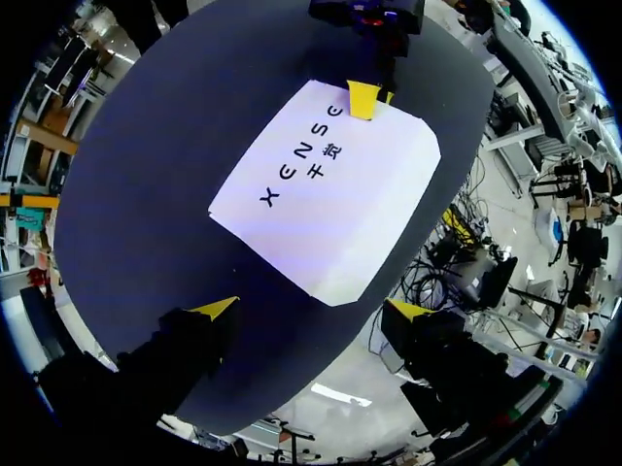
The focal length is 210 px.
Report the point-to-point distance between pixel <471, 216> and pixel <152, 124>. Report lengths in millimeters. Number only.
1563
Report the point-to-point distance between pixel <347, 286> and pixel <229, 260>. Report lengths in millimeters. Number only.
151
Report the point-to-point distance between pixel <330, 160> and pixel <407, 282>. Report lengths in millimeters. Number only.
955
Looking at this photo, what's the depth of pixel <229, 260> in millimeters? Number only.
236
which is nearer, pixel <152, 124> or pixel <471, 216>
pixel <152, 124>
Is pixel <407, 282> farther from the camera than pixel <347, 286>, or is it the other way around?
pixel <407, 282>
